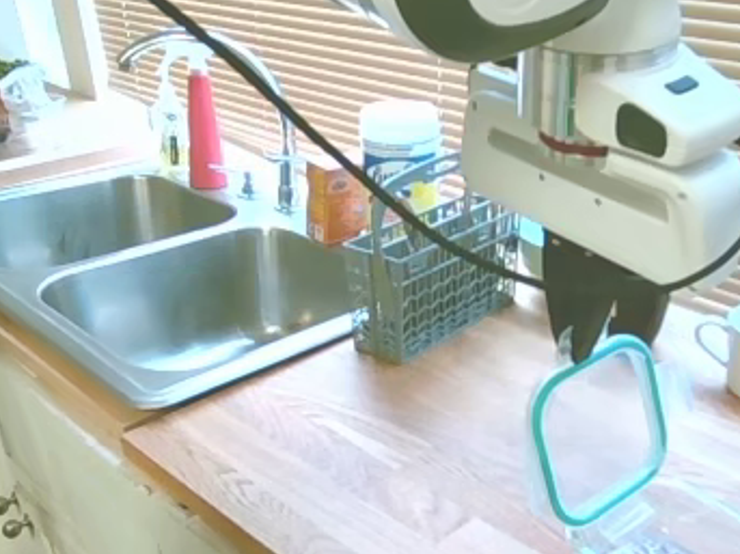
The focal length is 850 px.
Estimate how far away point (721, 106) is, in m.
0.426
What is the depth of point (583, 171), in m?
0.494
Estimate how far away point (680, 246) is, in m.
0.461
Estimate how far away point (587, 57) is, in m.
0.426
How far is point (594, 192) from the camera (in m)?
0.492
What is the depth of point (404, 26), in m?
0.378
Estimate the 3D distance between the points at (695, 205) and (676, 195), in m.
0.016
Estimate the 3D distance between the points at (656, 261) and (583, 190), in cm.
6.2
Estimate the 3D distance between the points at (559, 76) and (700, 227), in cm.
10.7
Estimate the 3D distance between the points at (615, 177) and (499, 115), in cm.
9.2
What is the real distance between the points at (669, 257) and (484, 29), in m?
0.171
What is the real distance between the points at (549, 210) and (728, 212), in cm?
12.0
